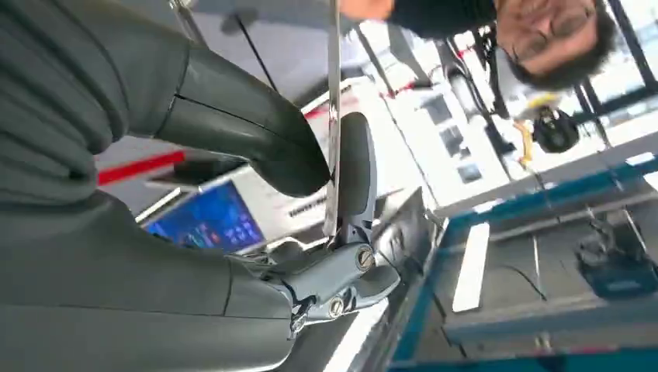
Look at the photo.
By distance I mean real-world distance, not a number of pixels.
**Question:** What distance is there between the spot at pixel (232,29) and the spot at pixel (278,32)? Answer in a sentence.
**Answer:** I'd say 0.47 m.

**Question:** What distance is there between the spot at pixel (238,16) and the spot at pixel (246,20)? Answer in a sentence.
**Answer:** I'd say 0.10 m.

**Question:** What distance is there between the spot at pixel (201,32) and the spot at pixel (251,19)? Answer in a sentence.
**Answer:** I'd say 0.36 m.

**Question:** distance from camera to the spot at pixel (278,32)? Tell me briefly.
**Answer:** Estimated at 2.75 m.

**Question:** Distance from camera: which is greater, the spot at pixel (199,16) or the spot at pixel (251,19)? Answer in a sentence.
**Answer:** I'd go with the spot at pixel (251,19).

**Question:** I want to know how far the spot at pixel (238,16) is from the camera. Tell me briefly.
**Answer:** Somewhere near 2.27 m.

